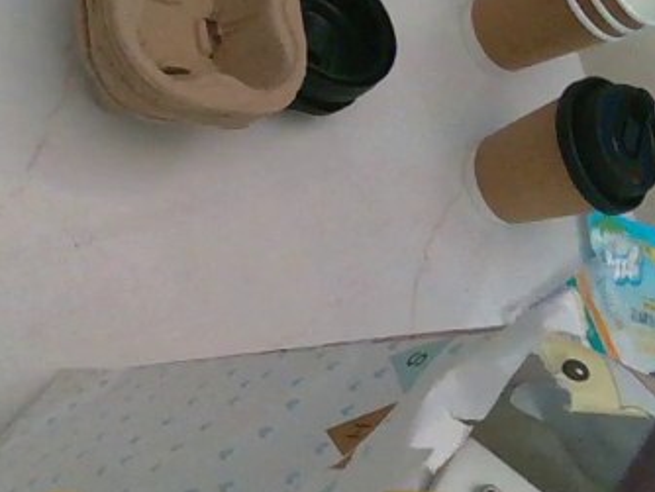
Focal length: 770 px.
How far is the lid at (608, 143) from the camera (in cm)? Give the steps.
Real size ≈ 8.1 cm
Edges: (608, 81), (608, 212)
Size in the image = 212 − 81 = 131 px
Depth = focal length × real size ÷ size in the image = 770 × 8.1 ÷ 131 = 47.6 cm
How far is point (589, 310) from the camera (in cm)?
57.6
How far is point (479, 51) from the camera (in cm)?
57.9
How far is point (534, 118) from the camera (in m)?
0.50
